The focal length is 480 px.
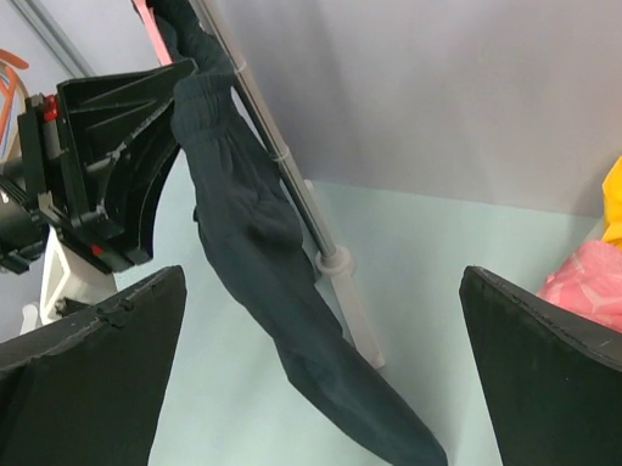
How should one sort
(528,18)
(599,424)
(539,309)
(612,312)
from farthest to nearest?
1. (528,18)
2. (612,312)
3. (539,309)
4. (599,424)

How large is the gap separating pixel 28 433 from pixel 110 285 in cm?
20.4

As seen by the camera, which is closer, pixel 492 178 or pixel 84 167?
pixel 84 167

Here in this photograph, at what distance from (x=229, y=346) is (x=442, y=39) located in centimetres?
51.4

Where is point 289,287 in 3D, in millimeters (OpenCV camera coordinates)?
(-14, 34, 303)

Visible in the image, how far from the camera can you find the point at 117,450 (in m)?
0.10

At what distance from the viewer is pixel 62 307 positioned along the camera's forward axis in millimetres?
235

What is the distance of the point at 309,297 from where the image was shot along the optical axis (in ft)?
1.05

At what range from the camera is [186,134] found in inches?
10.92

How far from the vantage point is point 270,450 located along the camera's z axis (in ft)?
2.01

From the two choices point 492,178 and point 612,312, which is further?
point 492,178

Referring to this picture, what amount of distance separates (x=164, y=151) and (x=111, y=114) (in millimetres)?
36

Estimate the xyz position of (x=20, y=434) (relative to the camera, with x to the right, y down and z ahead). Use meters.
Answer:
(-0.044, 0.030, 0.073)

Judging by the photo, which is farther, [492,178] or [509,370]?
[492,178]

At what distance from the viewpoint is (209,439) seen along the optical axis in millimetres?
646

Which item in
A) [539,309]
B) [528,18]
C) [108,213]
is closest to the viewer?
[539,309]

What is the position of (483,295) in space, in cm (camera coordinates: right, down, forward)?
(4.8, 1.7, 13.1)

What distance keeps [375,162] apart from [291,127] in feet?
0.49

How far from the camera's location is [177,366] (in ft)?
2.39

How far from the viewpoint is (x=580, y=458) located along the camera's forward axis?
8.1cm

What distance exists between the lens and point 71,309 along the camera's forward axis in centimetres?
23.7

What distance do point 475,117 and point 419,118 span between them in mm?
77

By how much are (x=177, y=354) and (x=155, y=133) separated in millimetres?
537
